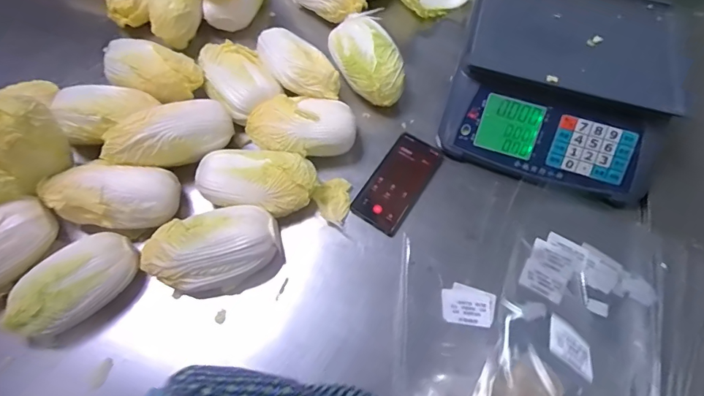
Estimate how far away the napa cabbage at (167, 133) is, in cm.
64.5
